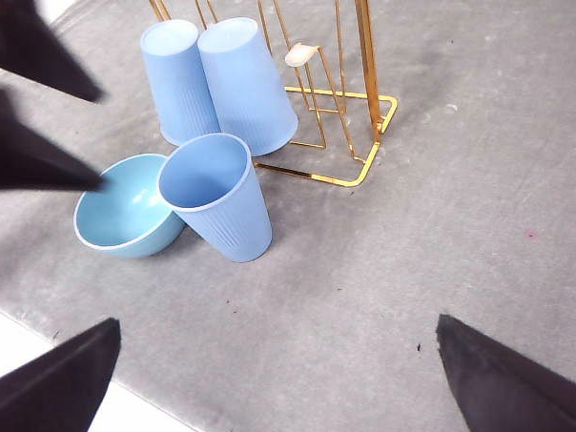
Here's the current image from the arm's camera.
Q1. How far is the fingertip position from the bowl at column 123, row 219? Tell me briefly.
A1. roughly 395 mm

Q2. What side-to-side motion aligns the claw with the cup at column 208, row 181? Tell me briefly.
A2. From here, 64 mm left.

Q3. how much further forward from the jaw tips to the cup at column 208, row 181
Tell me briefly.
A3. 275 mm from the fingertips.

